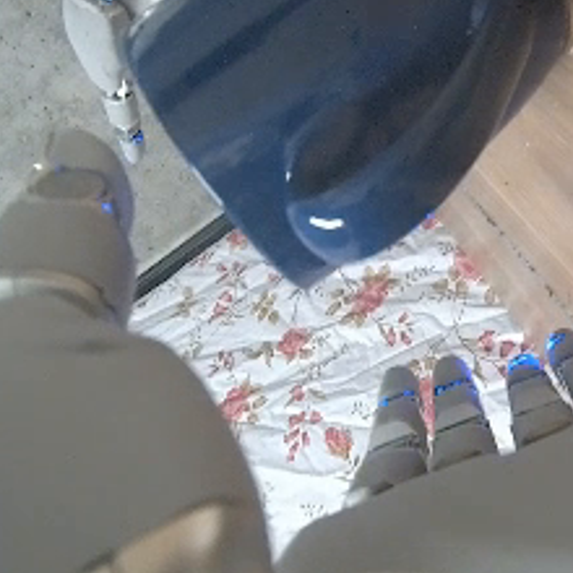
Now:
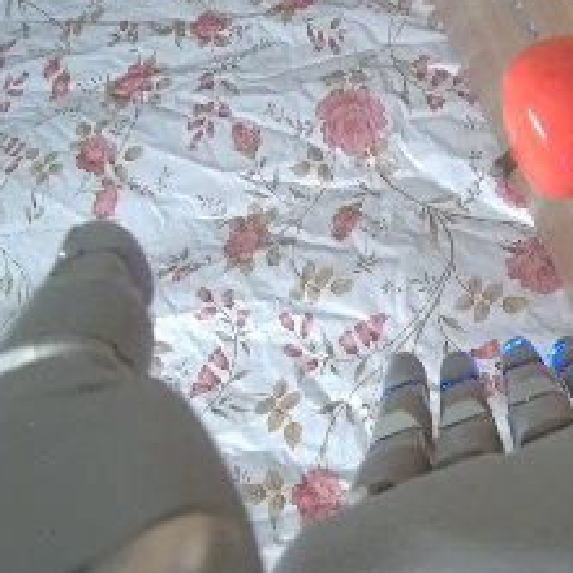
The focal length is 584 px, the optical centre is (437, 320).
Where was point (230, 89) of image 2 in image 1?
[318, 397]
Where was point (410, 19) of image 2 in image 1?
[469, 301]
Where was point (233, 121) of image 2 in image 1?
[324, 426]
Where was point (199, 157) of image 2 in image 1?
[297, 467]
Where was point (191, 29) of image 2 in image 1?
[278, 348]
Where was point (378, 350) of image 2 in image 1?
out of view
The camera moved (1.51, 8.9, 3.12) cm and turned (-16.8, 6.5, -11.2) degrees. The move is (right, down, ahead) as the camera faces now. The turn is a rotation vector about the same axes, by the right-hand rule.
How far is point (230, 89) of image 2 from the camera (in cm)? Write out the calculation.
In image 1: (318, 397)
Lens distortion: small, but non-square pixels can throw off triangulation
Depth by eye ≈ 72.4 cm
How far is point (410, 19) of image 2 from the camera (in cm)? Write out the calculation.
In image 1: (469, 301)
Lens distortion: small, but non-square pixels can throw off triangulation
Depth by eye ≈ 70.3 cm
